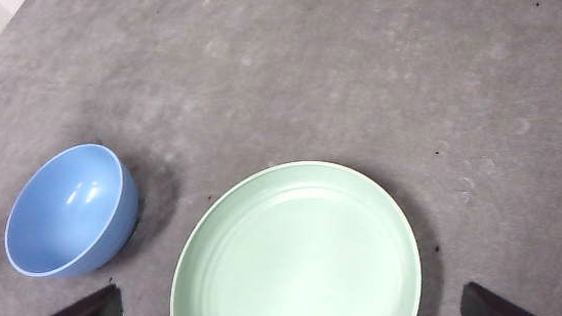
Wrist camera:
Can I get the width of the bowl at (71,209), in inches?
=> 5.1 inches
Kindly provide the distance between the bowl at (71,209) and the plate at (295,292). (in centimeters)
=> 27.3 centimeters
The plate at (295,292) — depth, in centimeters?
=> 35.9 centimeters
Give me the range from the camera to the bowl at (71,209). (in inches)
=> 19.2 inches
